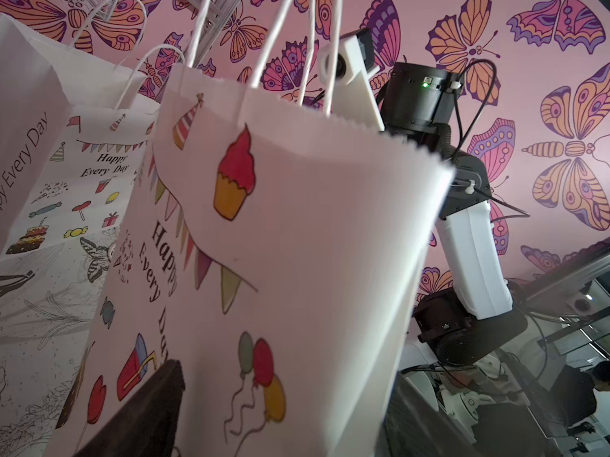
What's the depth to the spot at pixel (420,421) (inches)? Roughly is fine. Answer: 3 inches or so.
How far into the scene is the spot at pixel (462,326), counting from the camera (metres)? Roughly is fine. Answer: The spot at pixel (462,326) sits about 0.43 metres away.
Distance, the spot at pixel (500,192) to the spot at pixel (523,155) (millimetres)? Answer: Around 83 millimetres, point to point.
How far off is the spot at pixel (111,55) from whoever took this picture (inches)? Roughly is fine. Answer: The spot at pixel (111,55) sits about 22 inches away.
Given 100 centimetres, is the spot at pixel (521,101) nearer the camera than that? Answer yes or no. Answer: Yes.
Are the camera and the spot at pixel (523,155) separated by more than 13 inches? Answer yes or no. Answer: Yes.
